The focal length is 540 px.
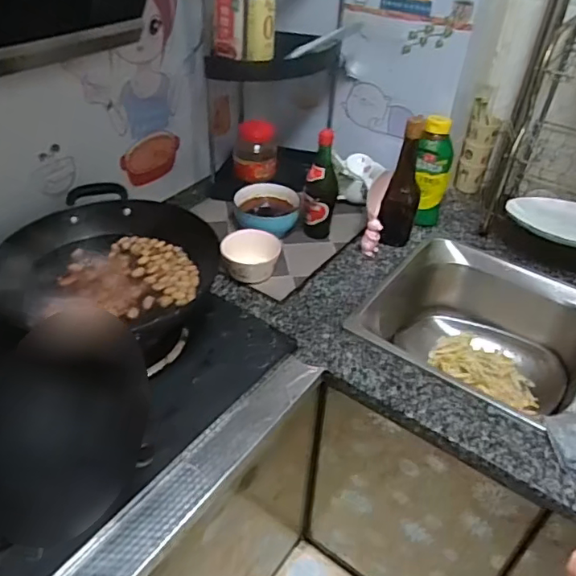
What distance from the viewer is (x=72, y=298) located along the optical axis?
81.6cm

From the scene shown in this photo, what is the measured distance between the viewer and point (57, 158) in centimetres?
100.9

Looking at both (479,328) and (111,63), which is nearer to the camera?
(111,63)

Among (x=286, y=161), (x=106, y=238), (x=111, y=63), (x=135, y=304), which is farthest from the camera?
(x=286, y=161)

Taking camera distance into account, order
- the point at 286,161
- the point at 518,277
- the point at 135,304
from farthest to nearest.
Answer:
1. the point at 286,161
2. the point at 518,277
3. the point at 135,304

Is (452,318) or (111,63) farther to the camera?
(452,318)

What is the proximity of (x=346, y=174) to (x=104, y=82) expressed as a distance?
21.22 inches

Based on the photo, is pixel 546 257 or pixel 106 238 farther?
pixel 546 257

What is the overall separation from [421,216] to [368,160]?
0.19 meters

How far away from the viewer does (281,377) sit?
87.0cm

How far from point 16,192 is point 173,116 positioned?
1.327ft

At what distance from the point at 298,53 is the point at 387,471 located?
2.839 feet

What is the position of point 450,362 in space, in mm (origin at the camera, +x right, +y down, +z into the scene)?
(352, 161, 1172)

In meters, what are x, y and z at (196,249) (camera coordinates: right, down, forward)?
(-0.152, -0.064, 0.901)

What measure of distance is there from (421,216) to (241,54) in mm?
529

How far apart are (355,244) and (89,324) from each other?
1.974 ft

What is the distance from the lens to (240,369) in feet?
2.83

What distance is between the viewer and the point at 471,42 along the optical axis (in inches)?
43.01

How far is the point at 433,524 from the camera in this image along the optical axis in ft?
3.38

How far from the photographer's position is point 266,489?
1.03 metres

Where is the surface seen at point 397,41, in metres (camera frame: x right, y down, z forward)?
(0.234, -0.530, 1.162)

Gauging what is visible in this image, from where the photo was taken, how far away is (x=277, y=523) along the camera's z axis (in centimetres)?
120.3

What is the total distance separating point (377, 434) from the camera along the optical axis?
100.0cm
